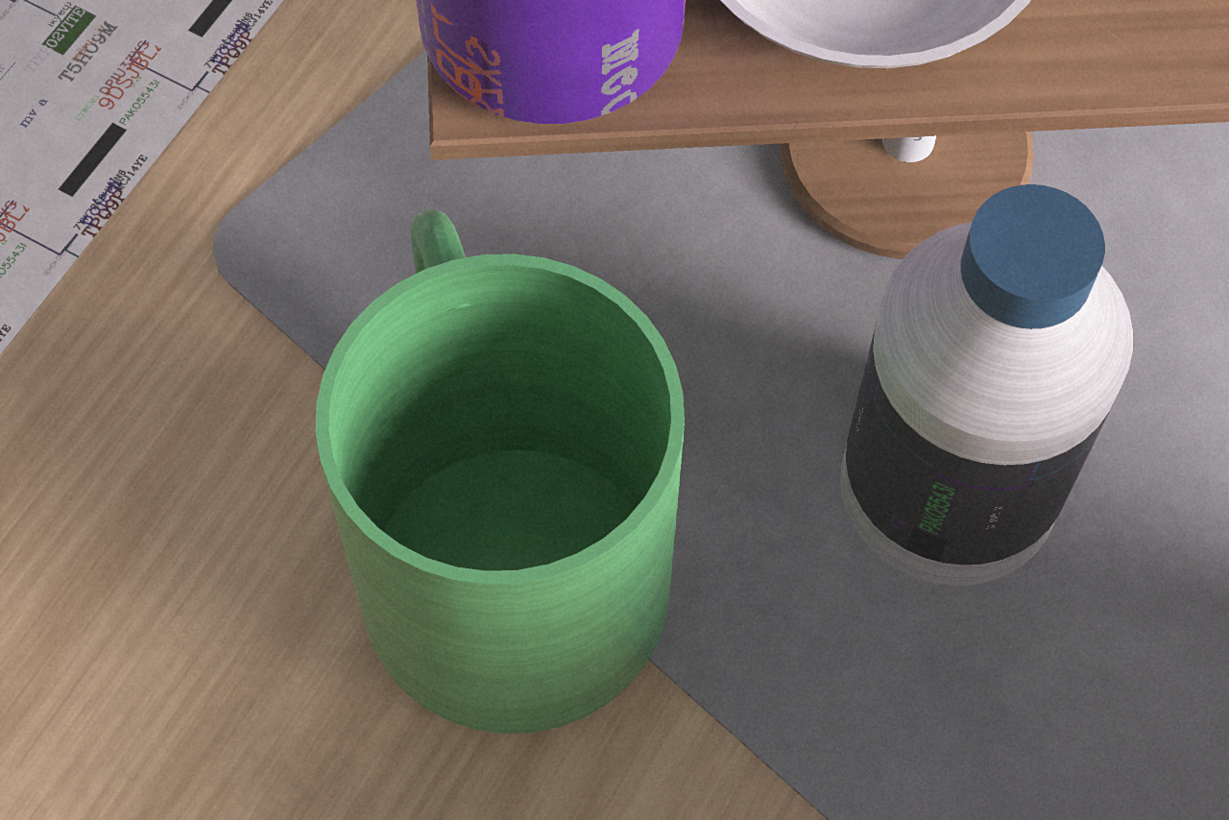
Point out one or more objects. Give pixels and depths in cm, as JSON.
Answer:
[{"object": "mug", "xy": [504, 474], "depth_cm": 57.7}]

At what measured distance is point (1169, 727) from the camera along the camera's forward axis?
551 millimetres

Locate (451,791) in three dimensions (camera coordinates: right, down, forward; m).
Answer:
(-0.042, 0.098, 0.543)

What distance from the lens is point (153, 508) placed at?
1.898 feet

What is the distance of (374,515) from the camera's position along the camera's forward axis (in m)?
0.554

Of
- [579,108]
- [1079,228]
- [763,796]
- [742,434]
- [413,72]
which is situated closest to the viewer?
[1079,228]

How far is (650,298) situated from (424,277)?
0.426 feet

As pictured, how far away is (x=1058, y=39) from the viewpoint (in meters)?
0.530

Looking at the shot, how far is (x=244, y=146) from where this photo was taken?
2.073 feet

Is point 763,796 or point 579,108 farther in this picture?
point 763,796

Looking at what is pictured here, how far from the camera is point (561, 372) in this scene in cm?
53.5

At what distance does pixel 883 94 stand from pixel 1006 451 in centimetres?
9.6

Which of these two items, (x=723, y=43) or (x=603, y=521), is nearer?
(x=723, y=43)

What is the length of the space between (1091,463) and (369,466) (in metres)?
0.201

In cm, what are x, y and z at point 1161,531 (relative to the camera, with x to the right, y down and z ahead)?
(15.0, 3.3, 57.6)

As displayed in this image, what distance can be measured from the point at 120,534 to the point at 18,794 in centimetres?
7.5

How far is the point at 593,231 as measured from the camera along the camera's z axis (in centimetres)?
61.7

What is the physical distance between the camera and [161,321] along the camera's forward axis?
0.605 metres
